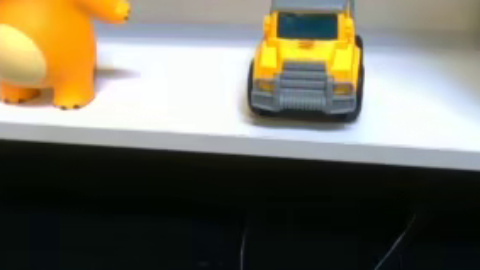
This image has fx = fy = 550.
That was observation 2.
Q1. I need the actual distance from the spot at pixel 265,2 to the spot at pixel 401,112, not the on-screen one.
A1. 18.8 centimetres

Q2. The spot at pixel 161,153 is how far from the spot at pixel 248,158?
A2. 7.4 centimetres

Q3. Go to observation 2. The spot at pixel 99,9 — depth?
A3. 33.0 centimetres

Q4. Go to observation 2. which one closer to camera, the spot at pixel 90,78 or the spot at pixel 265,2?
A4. the spot at pixel 90,78

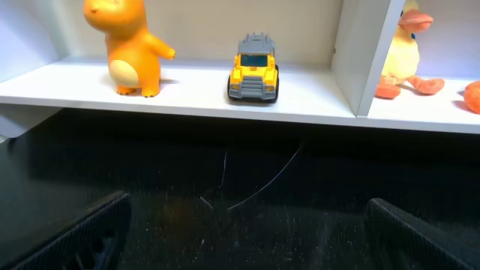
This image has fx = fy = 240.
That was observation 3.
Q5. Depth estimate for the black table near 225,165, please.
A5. 34.9 centimetres

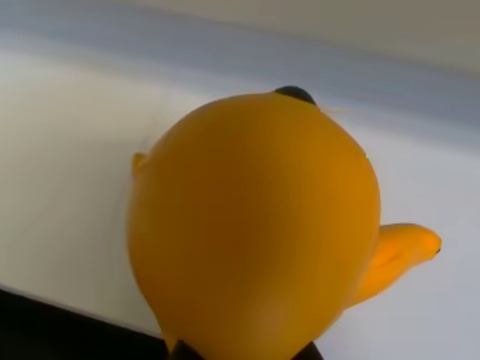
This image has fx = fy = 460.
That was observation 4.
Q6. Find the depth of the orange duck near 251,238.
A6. 7.3 centimetres

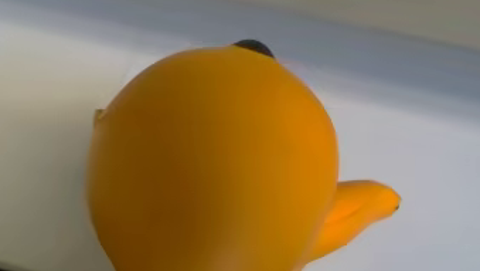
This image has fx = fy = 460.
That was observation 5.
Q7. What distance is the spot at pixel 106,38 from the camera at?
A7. 26.8 centimetres

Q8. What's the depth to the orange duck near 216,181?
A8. 7.3 centimetres

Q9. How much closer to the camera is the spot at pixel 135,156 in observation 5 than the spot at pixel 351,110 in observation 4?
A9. 19.2 centimetres

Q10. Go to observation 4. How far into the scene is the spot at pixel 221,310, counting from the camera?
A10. 7.2 centimetres

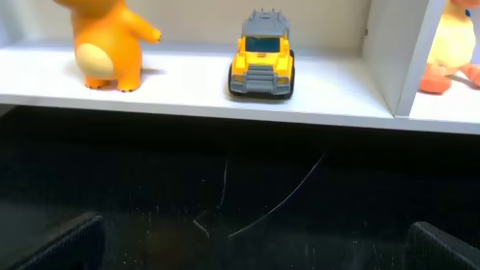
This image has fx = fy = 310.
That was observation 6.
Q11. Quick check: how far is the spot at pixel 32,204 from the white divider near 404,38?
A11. 39.5 centimetres

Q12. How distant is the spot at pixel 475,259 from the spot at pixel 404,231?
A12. 24.1 centimetres

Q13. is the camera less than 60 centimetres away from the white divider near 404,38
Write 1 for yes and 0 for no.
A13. 1

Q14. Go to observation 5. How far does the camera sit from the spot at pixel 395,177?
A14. 24.2 centimetres

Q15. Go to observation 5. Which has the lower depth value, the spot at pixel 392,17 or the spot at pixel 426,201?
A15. the spot at pixel 426,201

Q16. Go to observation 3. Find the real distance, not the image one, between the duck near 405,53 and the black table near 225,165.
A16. 28.1 centimetres

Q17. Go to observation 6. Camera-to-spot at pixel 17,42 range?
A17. 49.1 centimetres

